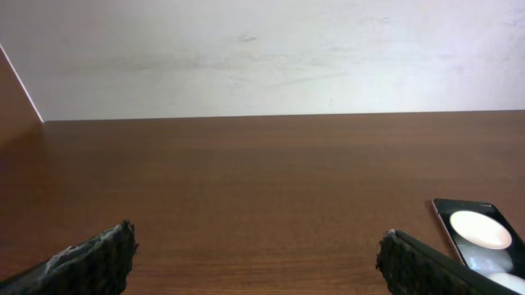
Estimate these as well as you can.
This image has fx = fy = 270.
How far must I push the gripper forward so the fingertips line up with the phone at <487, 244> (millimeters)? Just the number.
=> 140
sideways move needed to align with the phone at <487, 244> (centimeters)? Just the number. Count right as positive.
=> 24.4
